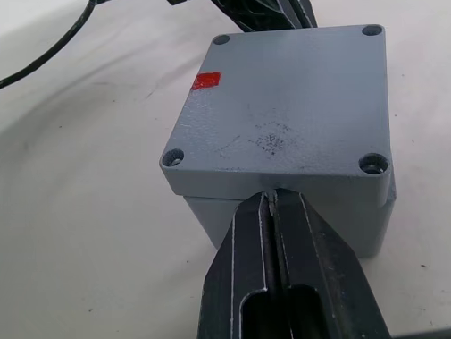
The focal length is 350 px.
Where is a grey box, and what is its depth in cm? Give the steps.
Location: (286, 110)
Edges: (163, 154), (388, 139)
Apparent size = √((388 - 163)² + (154 - 139)²) = 225 px
Actual size ≈ 6.7 cm
Depth = focal length × actual size / apparent size = 350 × 6.7 / 225 = 10.4 cm
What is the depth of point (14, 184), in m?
0.20
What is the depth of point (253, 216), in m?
0.10
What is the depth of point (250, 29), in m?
0.17
